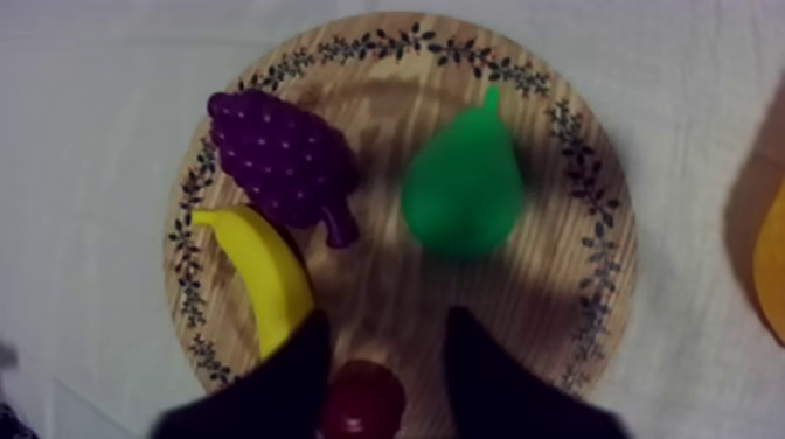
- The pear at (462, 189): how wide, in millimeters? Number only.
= 59
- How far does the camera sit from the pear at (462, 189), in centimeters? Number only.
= 20.8
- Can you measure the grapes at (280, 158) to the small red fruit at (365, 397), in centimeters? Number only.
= 13.5
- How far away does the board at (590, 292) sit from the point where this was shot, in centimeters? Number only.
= 23.6
